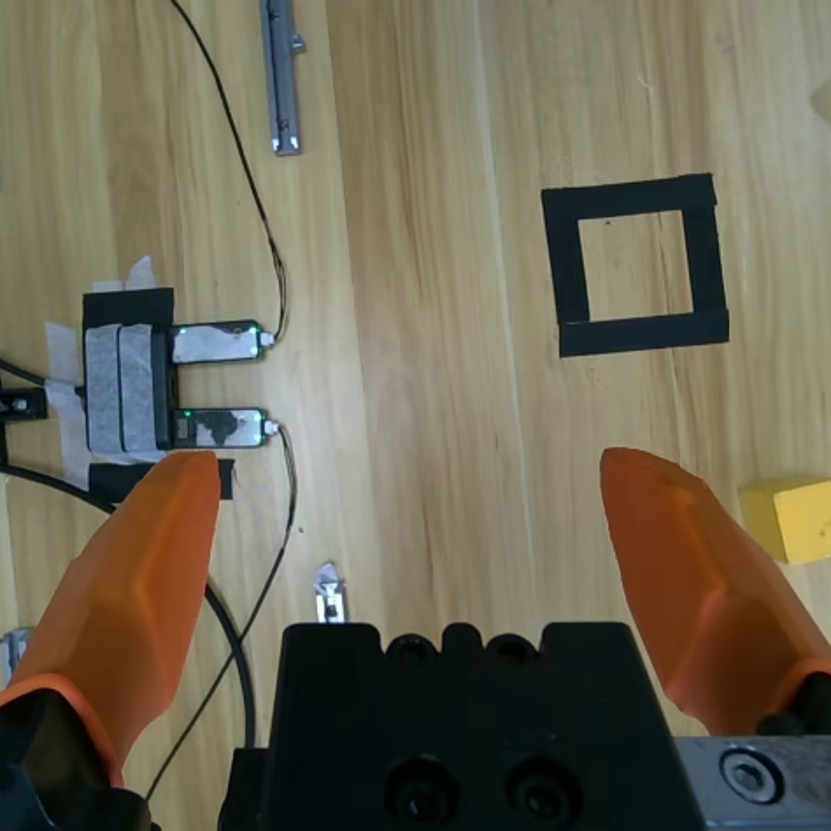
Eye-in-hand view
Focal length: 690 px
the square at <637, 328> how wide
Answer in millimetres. Close to 102 mm.
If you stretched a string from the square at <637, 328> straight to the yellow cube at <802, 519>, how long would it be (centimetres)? Best guess: 13.9 cm.
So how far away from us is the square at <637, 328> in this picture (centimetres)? Roughly 41.1 cm from the viewpoint.
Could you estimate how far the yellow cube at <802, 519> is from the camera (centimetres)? The camera is 37.0 cm from the yellow cube at <802, 519>.
